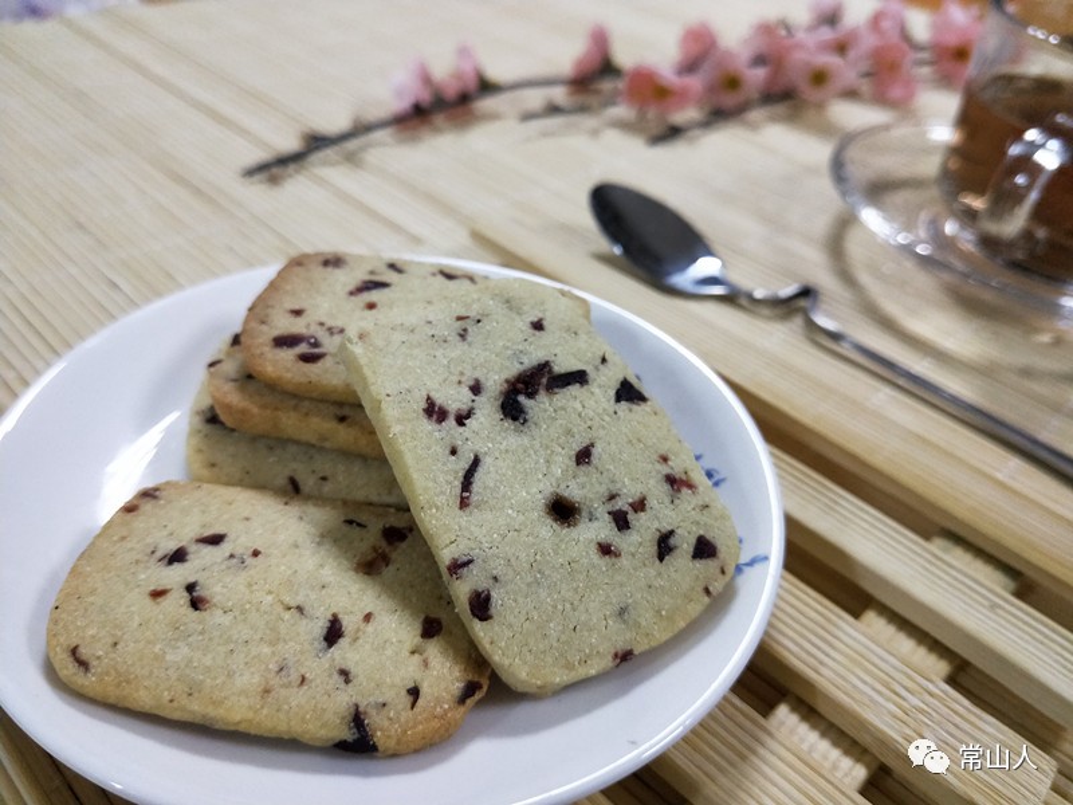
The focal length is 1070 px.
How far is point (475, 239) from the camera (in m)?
0.25
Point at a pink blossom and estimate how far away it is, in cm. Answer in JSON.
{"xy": [659, 90], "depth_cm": 30.8}
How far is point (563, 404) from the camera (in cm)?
16.6
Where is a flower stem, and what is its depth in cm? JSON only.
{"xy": [408, 118], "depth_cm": 30.1}
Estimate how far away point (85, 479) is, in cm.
16.7
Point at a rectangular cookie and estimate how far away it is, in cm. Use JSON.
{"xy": [268, 619], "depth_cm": 14.8}
